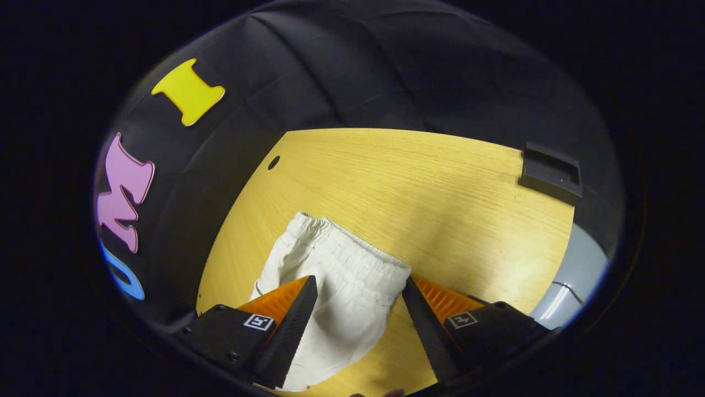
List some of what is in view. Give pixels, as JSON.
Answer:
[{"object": "black block", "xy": [551, 172]}, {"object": "stretchy waist", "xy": [353, 251]}]

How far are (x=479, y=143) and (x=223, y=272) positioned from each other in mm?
639

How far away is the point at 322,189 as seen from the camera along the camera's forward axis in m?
0.304

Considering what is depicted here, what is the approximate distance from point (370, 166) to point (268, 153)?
492mm

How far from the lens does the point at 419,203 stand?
19.3 centimetres

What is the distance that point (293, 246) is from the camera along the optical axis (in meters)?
0.183

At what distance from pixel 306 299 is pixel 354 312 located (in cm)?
5.8

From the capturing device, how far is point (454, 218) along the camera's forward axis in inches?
6.29

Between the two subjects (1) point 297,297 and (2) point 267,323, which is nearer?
(2) point 267,323

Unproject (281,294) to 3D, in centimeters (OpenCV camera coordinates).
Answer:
(-5.2, 7.5, 10.3)

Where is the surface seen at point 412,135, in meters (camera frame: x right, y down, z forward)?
(0.096, -0.124, 0.257)

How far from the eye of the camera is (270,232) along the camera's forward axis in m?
0.321

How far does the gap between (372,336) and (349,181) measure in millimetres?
242

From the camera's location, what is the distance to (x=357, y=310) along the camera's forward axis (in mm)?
136

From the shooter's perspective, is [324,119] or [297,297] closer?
[297,297]

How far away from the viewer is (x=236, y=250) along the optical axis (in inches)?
14.33

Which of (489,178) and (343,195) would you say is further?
(343,195)

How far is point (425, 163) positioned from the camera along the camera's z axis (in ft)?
0.718
